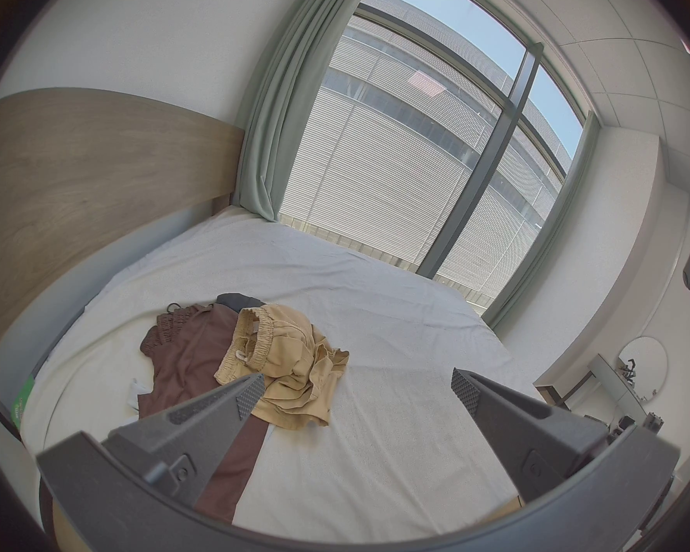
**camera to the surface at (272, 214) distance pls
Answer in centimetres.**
Roughly 124.1 centimetres.

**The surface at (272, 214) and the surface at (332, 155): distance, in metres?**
It's about 0.553 metres.

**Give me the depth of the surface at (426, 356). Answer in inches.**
Close to 27.9 inches.

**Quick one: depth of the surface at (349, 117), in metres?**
Estimated at 1.082 metres.

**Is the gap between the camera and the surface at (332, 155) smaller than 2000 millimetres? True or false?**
true

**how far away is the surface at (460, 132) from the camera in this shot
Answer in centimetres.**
Roughly 118.5 centimetres from the viewpoint.

